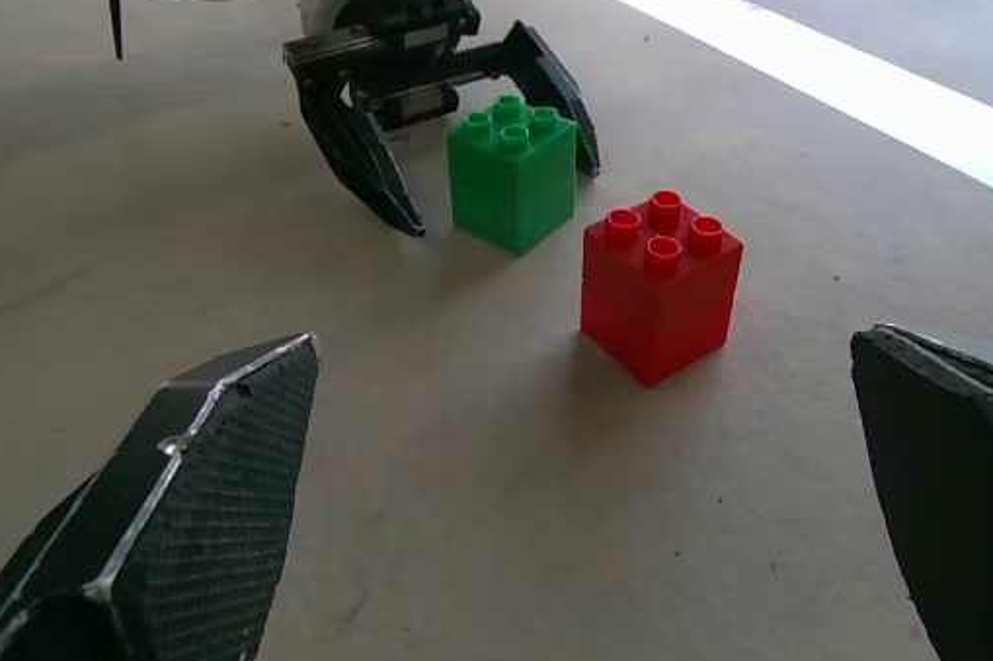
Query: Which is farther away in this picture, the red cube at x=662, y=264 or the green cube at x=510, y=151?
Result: The green cube
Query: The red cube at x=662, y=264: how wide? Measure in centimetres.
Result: 5.1 cm
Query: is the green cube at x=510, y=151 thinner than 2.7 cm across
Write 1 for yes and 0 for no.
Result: 0
